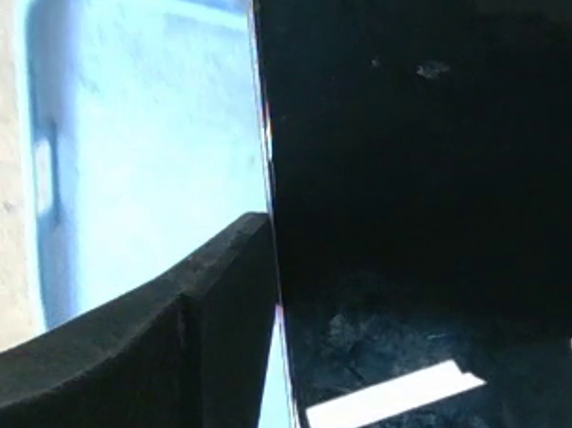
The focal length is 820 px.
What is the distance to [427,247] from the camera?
0.469ft

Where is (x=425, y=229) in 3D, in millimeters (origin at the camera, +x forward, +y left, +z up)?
(142, -24, -3)

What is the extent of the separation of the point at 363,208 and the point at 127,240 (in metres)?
0.089

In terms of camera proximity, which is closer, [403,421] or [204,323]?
[204,323]

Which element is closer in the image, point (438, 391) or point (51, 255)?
point (438, 391)

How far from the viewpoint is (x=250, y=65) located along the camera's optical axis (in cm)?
17.6

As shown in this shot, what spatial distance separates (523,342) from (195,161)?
87mm

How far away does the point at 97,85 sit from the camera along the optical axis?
7.61 inches

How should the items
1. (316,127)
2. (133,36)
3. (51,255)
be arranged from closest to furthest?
(316,127)
(133,36)
(51,255)

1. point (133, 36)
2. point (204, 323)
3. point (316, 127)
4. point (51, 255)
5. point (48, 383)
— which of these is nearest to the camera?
point (48, 383)

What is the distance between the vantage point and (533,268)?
0.140m

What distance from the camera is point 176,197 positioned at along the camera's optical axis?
0.203m

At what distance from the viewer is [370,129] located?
0.455ft

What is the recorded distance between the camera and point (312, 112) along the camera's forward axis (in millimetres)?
140

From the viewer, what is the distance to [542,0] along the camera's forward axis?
125 millimetres

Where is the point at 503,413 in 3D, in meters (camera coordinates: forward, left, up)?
(0.151, -0.040, -0.037)

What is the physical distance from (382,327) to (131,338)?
64mm

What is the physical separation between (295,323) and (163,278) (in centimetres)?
4.0

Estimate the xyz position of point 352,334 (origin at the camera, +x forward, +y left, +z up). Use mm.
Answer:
(151, -12, -22)

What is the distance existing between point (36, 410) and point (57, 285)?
154 mm

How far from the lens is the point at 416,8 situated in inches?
5.13

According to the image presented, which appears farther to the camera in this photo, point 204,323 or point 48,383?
point 204,323

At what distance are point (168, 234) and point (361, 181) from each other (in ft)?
0.259
